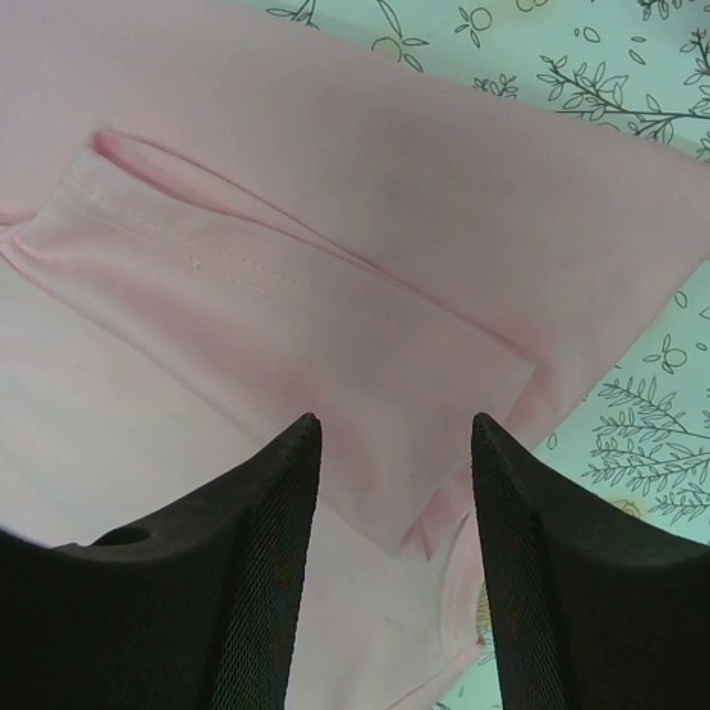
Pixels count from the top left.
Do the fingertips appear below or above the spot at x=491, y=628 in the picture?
Above.

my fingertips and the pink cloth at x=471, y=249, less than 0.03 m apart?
No.

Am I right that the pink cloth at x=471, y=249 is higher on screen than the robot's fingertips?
Yes.

